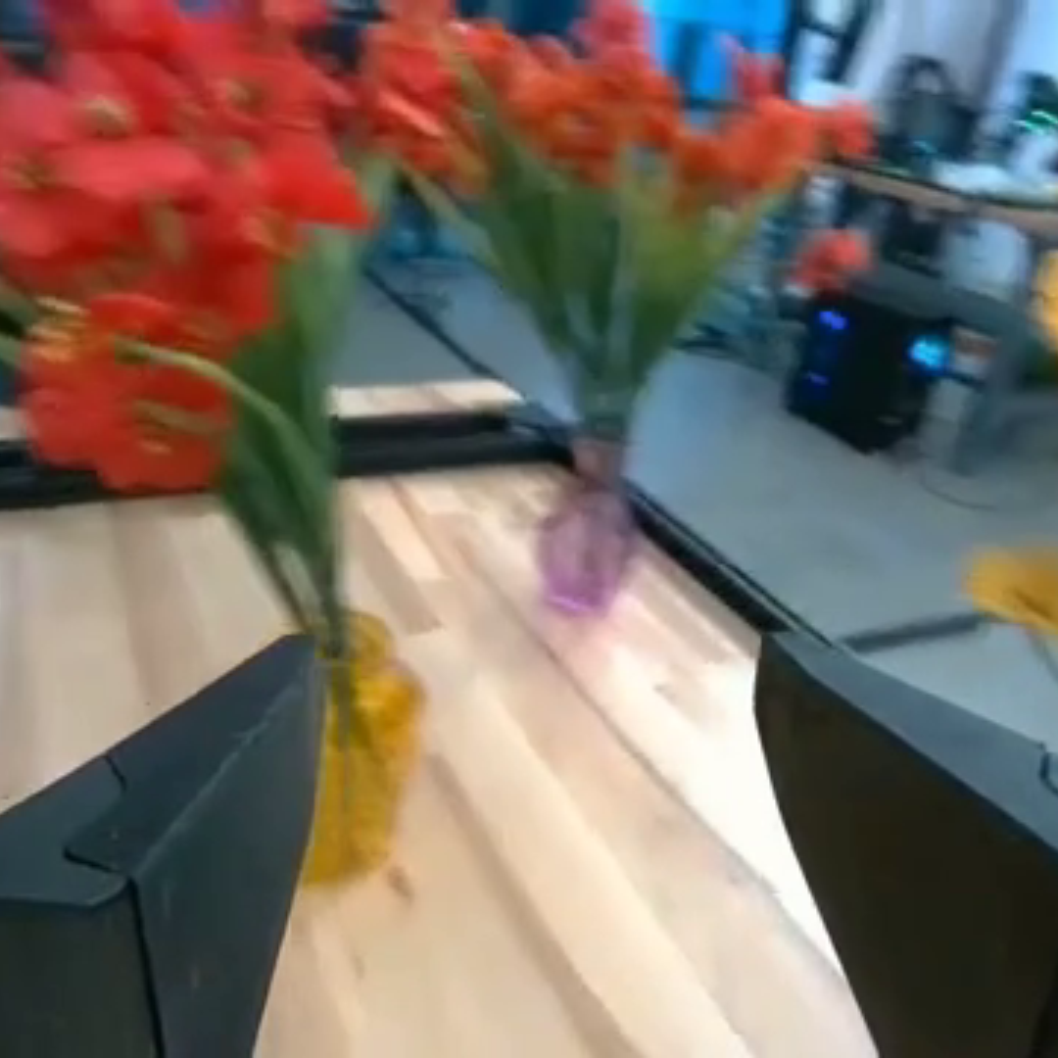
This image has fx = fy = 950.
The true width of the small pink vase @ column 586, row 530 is 5.4 centimeters.
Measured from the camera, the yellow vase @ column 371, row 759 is 36.9 centimeters away.
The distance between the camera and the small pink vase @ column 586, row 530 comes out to 56.0 centimeters.
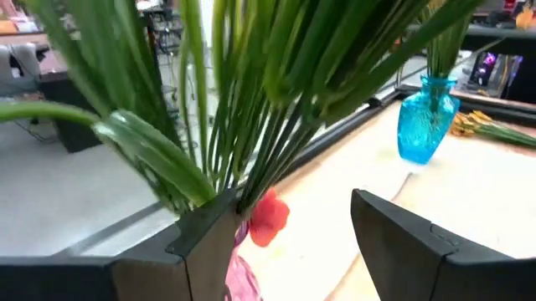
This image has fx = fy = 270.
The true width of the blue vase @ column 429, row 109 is 7.3 centimeters.
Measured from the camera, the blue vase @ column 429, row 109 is 37.7 centimeters away.
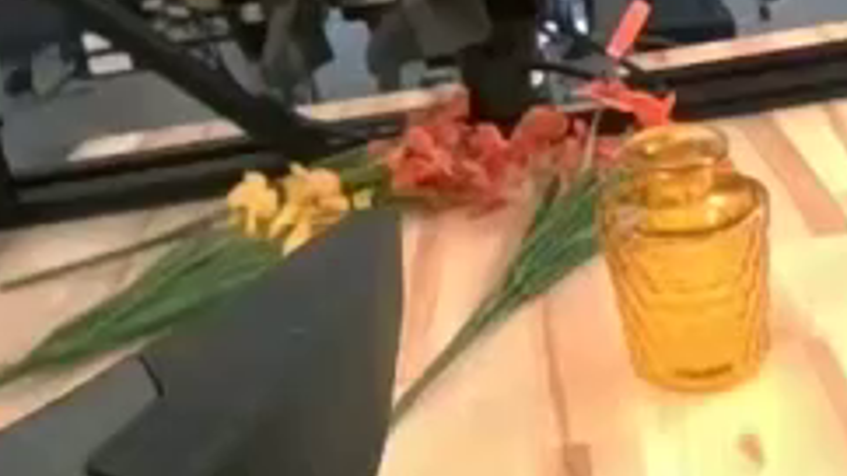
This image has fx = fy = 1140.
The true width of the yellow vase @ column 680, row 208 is 6.4 centimeters.
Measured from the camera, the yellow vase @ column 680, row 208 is 44.9 centimeters away.
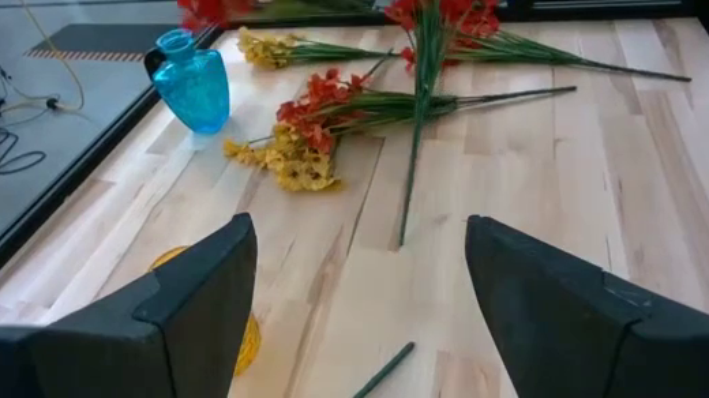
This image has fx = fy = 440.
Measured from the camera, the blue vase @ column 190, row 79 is 52.7 centimeters away.
